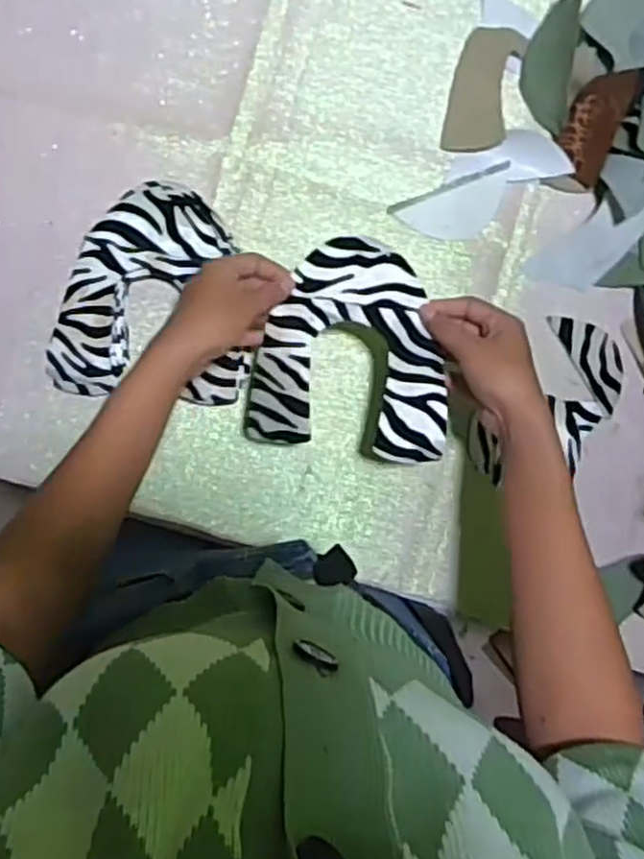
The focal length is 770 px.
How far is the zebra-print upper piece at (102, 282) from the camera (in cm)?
64.3
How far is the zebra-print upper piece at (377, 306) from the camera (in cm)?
60.1
